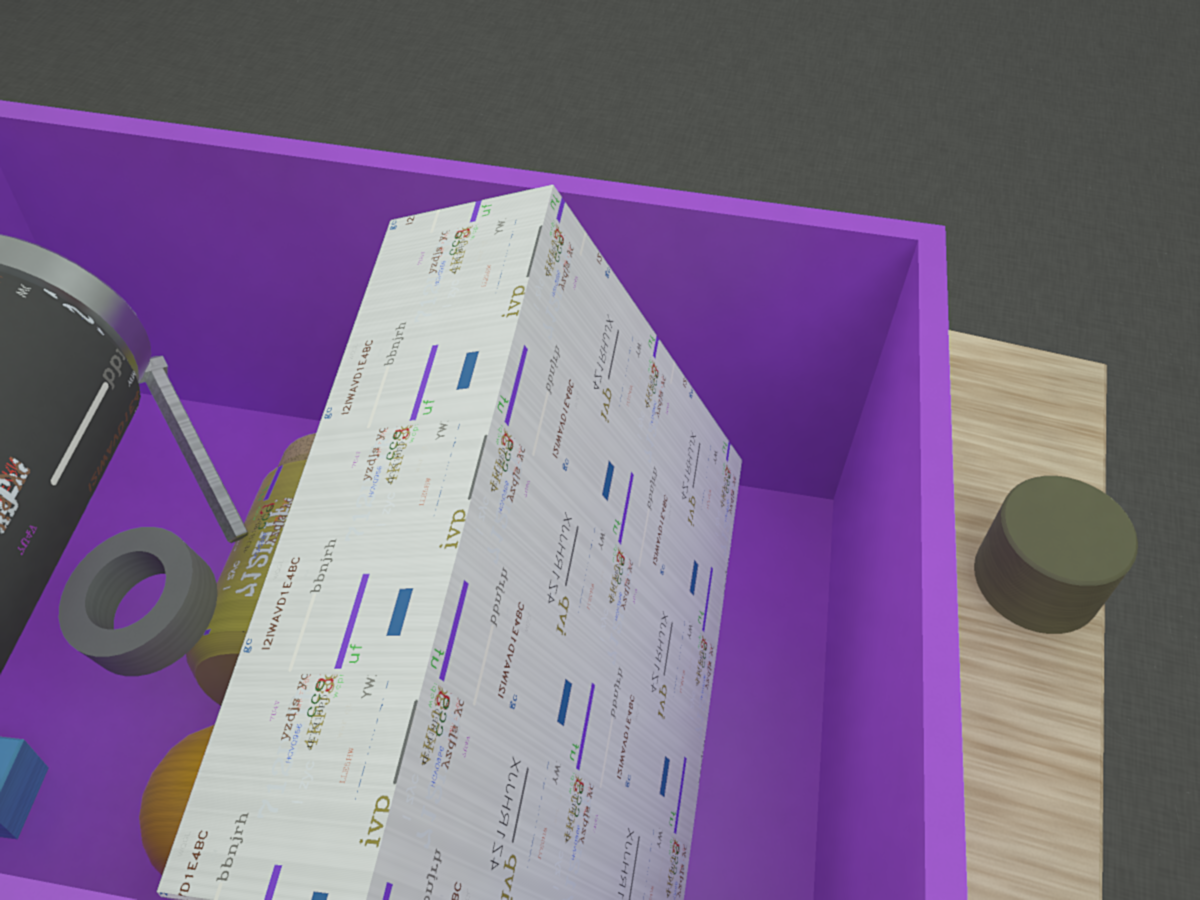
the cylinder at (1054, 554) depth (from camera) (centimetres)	49
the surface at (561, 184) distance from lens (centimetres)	44
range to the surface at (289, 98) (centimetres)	177
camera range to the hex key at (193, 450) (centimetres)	45
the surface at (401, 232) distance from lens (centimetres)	36
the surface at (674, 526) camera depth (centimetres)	40
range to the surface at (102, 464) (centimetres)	38
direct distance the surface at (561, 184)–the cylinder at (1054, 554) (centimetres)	27
